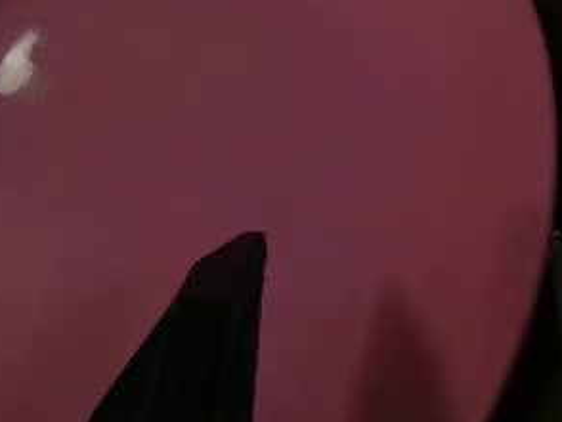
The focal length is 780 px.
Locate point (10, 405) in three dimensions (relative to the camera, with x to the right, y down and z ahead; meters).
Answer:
(-0.063, 0.045, 0.189)

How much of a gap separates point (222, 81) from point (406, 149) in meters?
0.062

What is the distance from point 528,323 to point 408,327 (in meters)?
0.023

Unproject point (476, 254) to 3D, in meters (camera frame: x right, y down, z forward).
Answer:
(0.033, 0.007, 0.131)

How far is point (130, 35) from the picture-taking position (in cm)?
22.6

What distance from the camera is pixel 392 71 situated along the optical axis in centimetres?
16.5

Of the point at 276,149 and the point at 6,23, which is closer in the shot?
the point at 276,149

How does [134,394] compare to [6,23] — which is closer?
[134,394]

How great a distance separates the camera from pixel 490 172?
0.136m

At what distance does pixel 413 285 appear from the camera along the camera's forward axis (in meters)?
0.139

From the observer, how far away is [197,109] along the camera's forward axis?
0.652ft

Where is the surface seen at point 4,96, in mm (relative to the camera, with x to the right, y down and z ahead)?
(-85, -36, 244)

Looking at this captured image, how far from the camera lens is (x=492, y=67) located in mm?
143

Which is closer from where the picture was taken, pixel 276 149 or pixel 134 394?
pixel 134 394

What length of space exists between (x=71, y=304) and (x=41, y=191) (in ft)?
0.133

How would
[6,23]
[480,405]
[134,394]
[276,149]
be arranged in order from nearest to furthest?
[134,394], [480,405], [276,149], [6,23]

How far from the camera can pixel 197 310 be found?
0.281 feet

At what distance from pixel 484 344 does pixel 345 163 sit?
0.056 metres

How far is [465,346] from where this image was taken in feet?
0.407

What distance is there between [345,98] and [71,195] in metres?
0.083

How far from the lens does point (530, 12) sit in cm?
13.8

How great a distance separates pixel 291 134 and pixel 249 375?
0.310ft

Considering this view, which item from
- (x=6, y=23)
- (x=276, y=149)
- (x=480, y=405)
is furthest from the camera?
(x=6, y=23)
